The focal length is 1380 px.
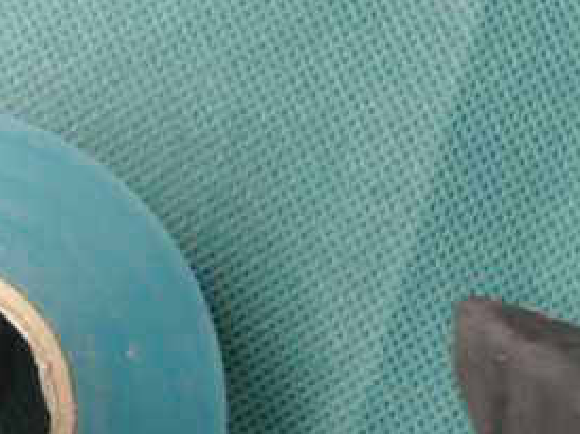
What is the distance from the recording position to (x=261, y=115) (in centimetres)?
17.5

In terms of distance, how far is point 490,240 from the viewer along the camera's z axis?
6.92 inches

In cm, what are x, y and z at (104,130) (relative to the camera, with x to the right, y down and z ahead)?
(-2.3, -1.1, 17.2)

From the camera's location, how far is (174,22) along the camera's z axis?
175 millimetres

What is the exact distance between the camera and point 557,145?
17.8 centimetres

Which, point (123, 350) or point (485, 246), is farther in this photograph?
point (485, 246)

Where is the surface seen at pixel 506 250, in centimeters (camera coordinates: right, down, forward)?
(2.7, 0.4, 17.6)

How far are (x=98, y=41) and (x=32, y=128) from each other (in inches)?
0.91

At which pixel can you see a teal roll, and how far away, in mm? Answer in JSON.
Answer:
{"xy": [128, 373], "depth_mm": 152}

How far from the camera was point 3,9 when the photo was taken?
17.2cm

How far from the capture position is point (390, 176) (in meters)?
0.17

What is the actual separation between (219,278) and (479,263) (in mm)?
33

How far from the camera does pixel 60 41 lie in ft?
0.57

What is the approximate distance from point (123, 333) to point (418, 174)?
1.80 inches

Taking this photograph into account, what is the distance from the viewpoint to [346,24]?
0.18m

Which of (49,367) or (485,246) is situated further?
(485,246)
